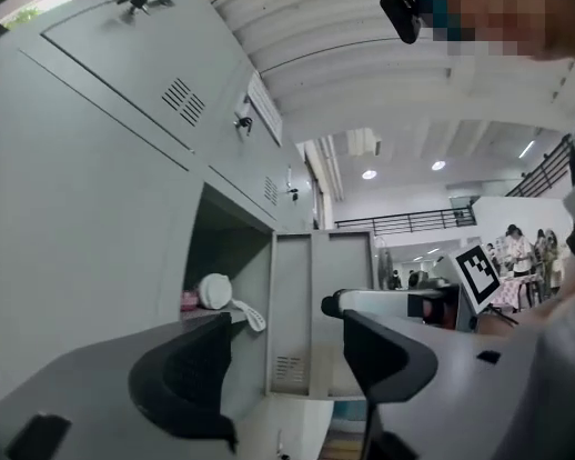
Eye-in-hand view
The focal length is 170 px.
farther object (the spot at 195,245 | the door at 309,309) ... the spot at 195,245
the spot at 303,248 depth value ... 16.8 inches
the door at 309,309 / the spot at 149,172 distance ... 15.6 inches
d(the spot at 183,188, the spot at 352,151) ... 230.5 inches
